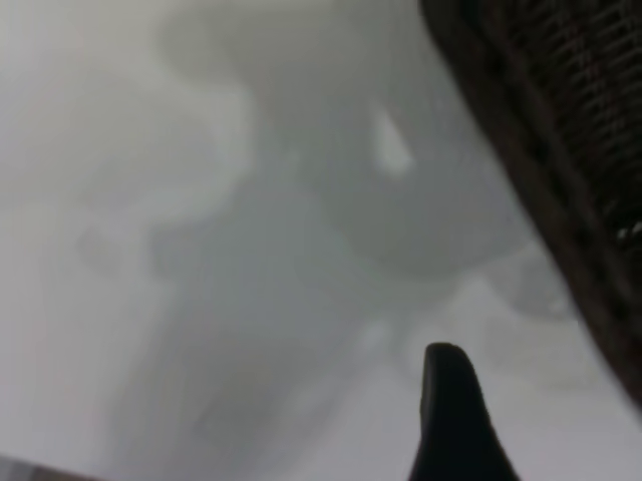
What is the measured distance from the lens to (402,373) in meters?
0.268

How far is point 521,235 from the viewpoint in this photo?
260 mm

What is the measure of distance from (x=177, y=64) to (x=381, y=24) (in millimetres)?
80

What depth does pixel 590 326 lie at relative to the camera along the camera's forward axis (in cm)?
27.0

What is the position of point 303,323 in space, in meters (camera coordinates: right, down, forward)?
(-0.010, 0.032, 0.261)

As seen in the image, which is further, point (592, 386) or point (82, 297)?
point (592, 386)

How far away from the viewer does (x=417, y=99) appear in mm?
246

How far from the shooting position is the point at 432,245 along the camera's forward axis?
0.847 feet

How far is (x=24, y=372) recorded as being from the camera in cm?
25.6

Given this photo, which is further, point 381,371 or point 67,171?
point 381,371

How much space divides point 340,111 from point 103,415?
16.1cm

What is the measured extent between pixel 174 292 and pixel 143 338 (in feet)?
0.077

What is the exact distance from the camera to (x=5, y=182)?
0.791 feet

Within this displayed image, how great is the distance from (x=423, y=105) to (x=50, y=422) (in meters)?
0.203

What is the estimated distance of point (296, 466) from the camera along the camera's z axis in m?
0.274

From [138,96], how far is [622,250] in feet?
0.677

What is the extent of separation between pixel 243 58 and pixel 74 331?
130 mm

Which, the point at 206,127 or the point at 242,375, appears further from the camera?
the point at 242,375

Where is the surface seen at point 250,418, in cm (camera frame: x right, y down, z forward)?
(-3.4, 7.4, 26.8)

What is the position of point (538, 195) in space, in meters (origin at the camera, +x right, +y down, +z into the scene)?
(0.087, -0.022, 0.255)

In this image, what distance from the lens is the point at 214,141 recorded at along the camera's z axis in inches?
9.59
